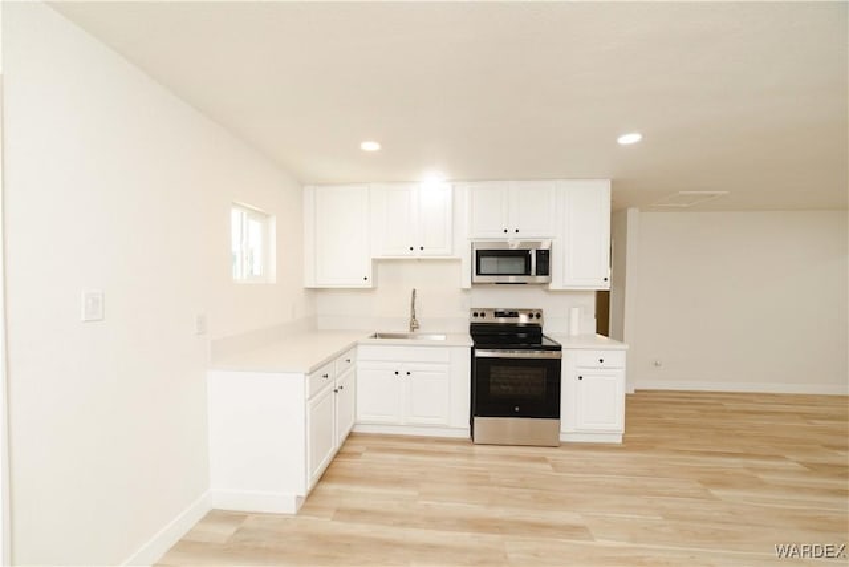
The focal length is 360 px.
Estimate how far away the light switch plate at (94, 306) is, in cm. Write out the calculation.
Edge pixels: (92, 290), (92, 322)
Physical span ~ 12.9 cm
Apparent span = 322 - 290 = 32 px
Distance from the camera = focal length * physical span / apparent span = 360 * 12.9 / 32 = 145.1 cm
